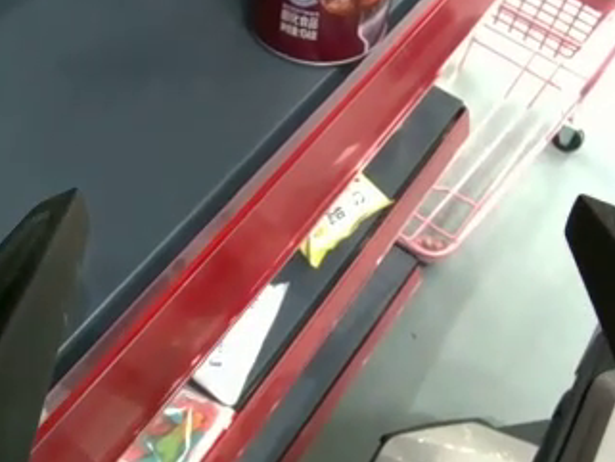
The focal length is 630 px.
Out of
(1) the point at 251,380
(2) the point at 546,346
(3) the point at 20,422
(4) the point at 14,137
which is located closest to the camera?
(3) the point at 20,422

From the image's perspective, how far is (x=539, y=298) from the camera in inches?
53.87

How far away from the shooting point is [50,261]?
10.6 centimetres

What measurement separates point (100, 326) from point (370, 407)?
40.69 inches

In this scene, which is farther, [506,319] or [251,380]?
[506,319]

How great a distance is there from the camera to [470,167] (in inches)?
56.06

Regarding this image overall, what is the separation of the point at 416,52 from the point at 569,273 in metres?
1.23

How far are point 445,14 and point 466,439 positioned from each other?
0.80 m

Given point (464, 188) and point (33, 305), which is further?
point (464, 188)

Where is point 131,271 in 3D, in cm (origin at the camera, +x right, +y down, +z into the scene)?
(-6.3, 1.5, 22.1)

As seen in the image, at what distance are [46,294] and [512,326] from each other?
1319mm

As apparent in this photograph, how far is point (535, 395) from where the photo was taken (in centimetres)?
126.3

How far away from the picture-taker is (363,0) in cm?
26.6

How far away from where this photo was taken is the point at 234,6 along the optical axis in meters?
0.30

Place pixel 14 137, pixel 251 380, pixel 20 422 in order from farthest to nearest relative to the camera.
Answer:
pixel 251 380
pixel 14 137
pixel 20 422

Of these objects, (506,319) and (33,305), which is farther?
(506,319)

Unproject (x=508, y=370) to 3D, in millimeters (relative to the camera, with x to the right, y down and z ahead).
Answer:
(403, 283, 1277)

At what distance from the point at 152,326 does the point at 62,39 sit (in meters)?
0.14

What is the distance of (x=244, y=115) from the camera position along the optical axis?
264 mm

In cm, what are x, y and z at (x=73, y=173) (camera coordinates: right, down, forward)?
(-9.1, -2.2, 24.1)

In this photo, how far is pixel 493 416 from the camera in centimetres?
122.7

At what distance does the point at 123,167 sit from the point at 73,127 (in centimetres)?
3.0

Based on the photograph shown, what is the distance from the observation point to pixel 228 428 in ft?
1.99
